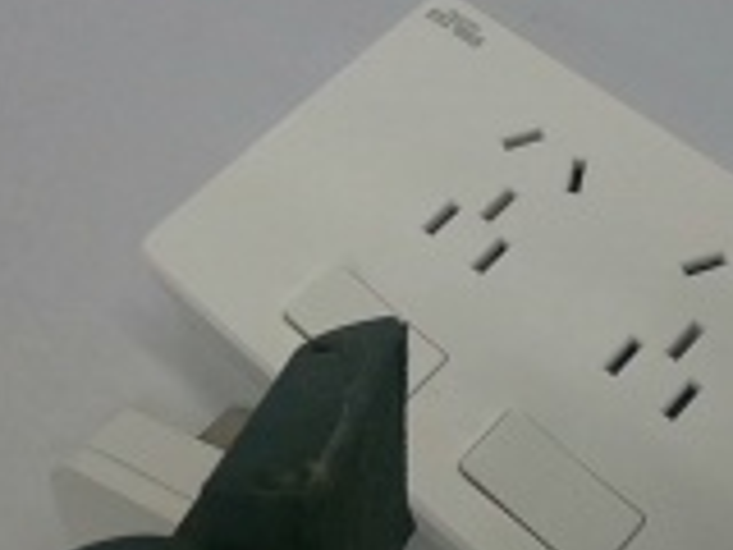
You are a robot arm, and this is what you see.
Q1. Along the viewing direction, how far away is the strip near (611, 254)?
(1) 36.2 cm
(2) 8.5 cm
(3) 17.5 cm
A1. (3) 17.5 cm

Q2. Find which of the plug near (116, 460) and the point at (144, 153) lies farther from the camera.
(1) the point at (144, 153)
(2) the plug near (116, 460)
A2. (1) the point at (144, 153)

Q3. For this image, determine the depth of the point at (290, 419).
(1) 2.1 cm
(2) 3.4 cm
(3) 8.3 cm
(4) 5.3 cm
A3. (3) 8.3 cm

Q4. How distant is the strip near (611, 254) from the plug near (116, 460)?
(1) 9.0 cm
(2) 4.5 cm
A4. (1) 9.0 cm

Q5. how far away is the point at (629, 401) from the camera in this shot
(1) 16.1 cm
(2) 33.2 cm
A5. (1) 16.1 cm

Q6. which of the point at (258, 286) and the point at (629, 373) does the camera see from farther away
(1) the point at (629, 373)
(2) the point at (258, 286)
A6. (2) the point at (258, 286)

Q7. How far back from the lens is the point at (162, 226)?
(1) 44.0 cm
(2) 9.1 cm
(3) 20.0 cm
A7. (3) 20.0 cm

